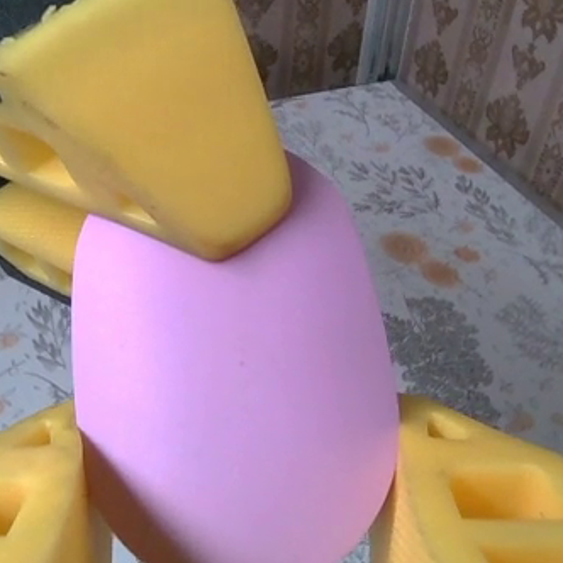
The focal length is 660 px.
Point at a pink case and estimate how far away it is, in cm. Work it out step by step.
Pixel: (236, 382)
Opposite edges: (79, 422), (387, 348)
Span in pixels = sqrt((387 - 79)^2 + (422 - 348)^2) = 317 px
Real span ≈ 3.9 cm
Depth = focal length * real span / span in pixels = 660 * 3.9 / 317 = 8.1 cm
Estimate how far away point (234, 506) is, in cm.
7.4
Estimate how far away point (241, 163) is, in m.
0.083
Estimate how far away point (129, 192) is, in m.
0.081
